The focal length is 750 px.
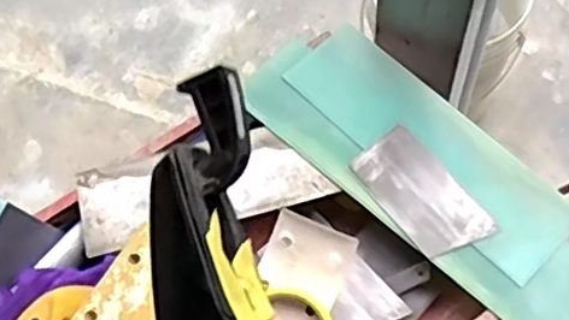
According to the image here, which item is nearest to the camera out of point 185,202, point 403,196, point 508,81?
point 185,202

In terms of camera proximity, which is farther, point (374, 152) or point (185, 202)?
point (374, 152)

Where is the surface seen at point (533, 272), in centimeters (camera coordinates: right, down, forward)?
(22.6, 10.2, 67.5)

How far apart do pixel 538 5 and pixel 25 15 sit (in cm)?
120.7

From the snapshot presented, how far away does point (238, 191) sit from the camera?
721 mm

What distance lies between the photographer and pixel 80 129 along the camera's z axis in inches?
62.32

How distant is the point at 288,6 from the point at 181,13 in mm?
254

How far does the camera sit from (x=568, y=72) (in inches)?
64.43

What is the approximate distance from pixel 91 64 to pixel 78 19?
13.6 centimetres

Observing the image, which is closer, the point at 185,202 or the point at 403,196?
the point at 185,202

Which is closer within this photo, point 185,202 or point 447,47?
point 185,202

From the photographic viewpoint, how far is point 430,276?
713 mm

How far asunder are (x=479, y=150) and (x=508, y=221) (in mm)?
75

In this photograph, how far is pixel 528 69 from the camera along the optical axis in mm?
1638

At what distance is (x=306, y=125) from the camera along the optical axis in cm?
75.7

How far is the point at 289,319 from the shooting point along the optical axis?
2.069ft

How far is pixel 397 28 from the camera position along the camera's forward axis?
78.2cm

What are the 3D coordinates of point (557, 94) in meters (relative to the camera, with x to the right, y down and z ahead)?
(0.597, -0.143, 1.612)

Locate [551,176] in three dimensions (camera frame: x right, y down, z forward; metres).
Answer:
(0.579, 0.035, 1.605)

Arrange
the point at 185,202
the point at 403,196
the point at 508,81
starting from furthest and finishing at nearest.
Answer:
the point at 508,81 → the point at 403,196 → the point at 185,202

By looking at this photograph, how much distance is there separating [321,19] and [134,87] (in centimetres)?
45.0

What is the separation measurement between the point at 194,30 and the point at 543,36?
80.5cm

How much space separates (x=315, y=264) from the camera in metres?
0.650
